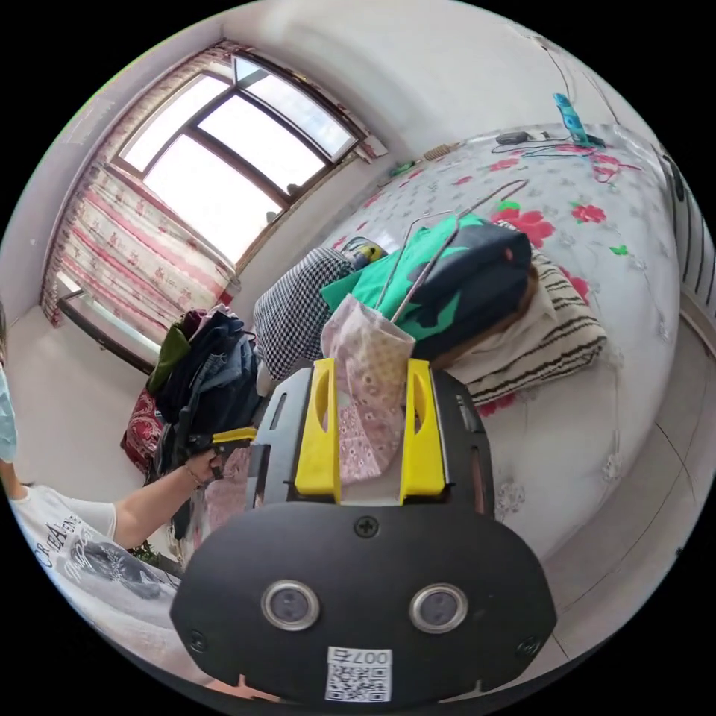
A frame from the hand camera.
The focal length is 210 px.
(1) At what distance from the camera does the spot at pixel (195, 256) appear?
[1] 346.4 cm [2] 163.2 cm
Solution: [2]
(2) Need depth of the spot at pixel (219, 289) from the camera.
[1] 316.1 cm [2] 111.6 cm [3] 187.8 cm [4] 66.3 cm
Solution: [3]
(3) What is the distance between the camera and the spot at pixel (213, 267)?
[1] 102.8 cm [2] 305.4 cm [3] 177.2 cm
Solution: [3]
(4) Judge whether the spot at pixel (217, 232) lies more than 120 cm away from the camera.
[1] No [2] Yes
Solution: [2]
